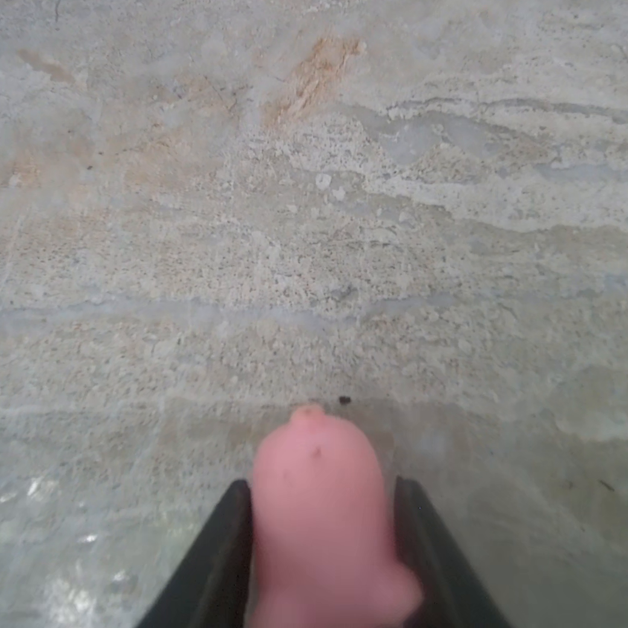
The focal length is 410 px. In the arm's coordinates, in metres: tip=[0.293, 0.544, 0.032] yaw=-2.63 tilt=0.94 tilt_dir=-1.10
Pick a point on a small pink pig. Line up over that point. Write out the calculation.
Small pink pig: at (317, 509)
Spot straight below the gripper: (331, 502)
Error right in the picture ~ -0.004 m
Error up in the picture ~ 0.000 m
Picture right, in the arm's axes = (cos(yaw), sin(yaw)) = (cos(-2.63), sin(-2.63)) = (-0.872, -0.490)
Picture up, in the arm's axes = (-sin(yaw), cos(yaw)) = (0.490, -0.872)
Move = error right * picture right + error up * picture up = -0.004 * (-0.872, -0.490) + 0.000 * (0.490, -0.872) = (0.003, 0.002) m
Target = tip + move = (0.293, 0.544) + (0.003, 0.002) = (0.296, 0.546) m
Length of the move = sqrt(0.003**2 + 0.002**2) = 0.004 m
Lined up before moving (within 0.02 m)? 0.004 < 0.02, so yes
